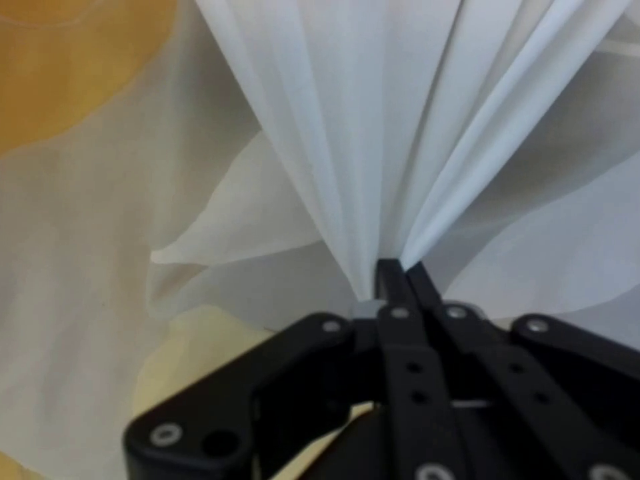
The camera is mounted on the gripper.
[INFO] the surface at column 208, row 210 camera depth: 0.235 m
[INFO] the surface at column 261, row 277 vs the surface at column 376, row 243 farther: The surface at column 261, row 277
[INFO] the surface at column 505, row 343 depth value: 0.112 m
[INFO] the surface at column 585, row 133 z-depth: 0.230 m
